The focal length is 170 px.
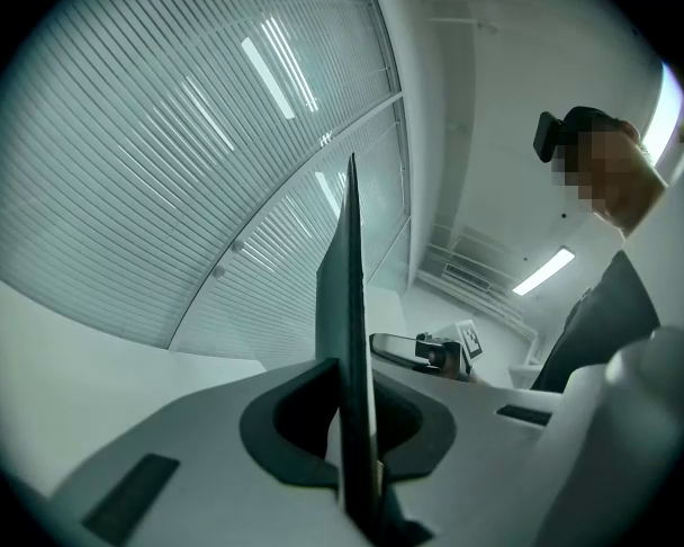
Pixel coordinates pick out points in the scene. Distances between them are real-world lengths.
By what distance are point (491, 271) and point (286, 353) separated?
4.175 metres

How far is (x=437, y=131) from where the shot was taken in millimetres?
1451

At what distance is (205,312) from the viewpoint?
0.527 meters

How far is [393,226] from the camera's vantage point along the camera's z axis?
165.7 cm

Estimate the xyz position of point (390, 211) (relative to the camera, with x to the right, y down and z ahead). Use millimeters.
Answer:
(447, -574, 1477)

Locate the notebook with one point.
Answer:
(348, 283)

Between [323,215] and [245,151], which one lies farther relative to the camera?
[323,215]

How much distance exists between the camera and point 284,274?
0.793 m

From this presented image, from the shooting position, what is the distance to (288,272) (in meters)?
0.810

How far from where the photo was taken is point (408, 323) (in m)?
3.631

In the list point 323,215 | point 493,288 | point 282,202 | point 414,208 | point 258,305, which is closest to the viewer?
point 282,202

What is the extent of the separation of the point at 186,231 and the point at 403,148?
60.01 inches

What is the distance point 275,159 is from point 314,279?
2.168ft

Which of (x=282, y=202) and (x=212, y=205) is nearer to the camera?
(x=212, y=205)

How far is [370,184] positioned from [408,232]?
1264 mm

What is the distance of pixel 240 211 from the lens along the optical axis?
20.12 inches

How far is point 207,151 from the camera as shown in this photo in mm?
346

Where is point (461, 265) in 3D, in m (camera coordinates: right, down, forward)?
(2.737, -0.206, 3.418)
